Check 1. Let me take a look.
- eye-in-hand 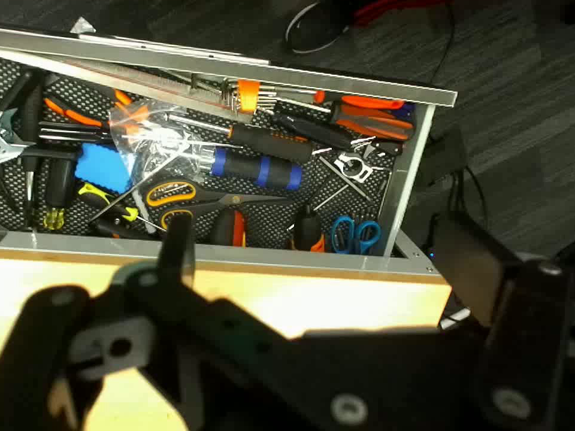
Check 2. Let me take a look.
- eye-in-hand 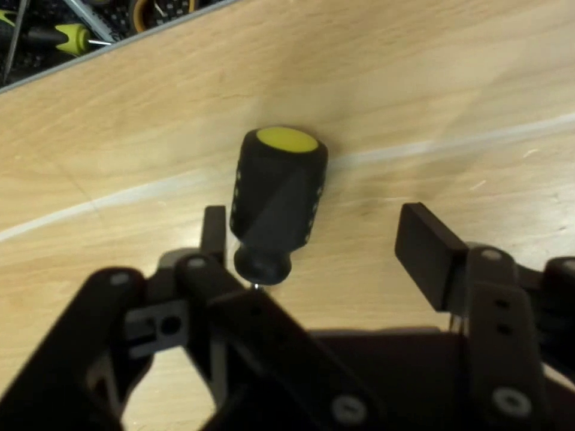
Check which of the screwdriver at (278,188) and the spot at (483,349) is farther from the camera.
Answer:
The screwdriver at (278,188)
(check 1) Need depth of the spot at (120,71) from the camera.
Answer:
19.8in
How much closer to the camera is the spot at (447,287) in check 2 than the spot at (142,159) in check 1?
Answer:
16.7in
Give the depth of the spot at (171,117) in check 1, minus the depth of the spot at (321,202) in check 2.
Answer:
14.7in
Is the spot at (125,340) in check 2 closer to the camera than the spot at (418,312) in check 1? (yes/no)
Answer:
Yes
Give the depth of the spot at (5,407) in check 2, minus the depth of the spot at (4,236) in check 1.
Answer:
-17.4in
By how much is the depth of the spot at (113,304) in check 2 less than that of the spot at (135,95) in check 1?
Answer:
17.3in
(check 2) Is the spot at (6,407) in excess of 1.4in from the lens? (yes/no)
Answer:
Yes
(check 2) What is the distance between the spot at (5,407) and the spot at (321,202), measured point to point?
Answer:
5.1in
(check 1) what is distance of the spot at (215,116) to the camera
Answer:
22.3in
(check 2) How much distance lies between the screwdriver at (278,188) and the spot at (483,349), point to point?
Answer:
3.3in
